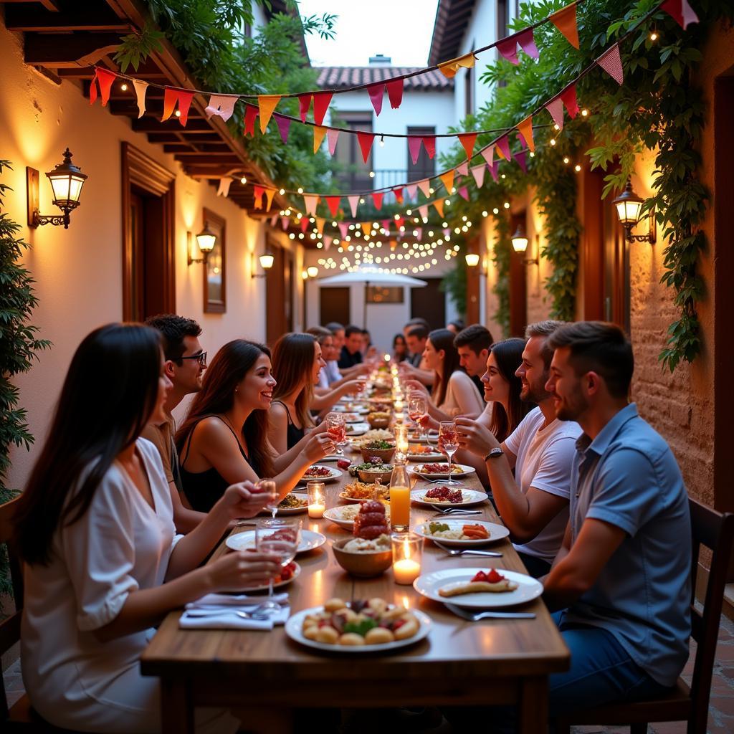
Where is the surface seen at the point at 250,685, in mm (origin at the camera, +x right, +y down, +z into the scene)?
(-249, 680, 1716)

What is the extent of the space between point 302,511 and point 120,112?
156 inches

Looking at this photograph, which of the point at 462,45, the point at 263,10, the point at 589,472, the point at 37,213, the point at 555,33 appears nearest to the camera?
the point at 589,472

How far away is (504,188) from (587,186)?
2.91 meters

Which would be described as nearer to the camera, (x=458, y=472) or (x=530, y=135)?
(x=458, y=472)

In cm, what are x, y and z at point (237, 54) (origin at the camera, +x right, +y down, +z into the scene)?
(-123, -297, 763)

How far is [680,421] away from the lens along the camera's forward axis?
5.18 meters

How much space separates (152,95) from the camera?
568cm

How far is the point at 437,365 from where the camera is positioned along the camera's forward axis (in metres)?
6.70

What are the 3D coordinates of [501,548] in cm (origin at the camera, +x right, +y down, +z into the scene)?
(42, 56, 249)

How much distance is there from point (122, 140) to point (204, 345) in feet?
11.0

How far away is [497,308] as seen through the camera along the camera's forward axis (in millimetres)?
12953

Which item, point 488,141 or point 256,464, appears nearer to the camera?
point 256,464

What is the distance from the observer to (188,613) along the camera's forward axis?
6.22ft

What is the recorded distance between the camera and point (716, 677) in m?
3.47

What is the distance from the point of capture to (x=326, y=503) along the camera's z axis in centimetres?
324

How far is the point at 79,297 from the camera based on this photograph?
17.3ft

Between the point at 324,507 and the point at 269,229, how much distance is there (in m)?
11.1

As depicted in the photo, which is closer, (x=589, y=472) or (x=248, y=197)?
(x=589, y=472)

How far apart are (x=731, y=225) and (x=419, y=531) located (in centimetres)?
297

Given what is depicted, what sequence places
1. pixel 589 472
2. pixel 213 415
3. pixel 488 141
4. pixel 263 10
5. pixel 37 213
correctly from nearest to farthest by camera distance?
1. pixel 589 472
2. pixel 213 415
3. pixel 37 213
4. pixel 488 141
5. pixel 263 10

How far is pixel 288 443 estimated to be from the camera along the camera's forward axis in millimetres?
4895

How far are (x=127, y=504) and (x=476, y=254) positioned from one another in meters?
13.8
